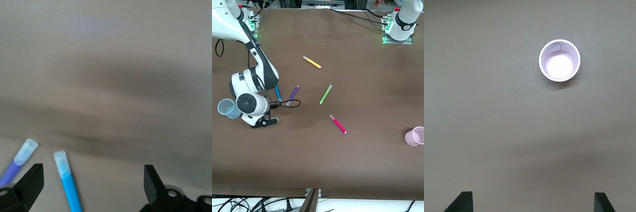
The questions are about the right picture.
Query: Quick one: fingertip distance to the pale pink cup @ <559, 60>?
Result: About 429 mm.
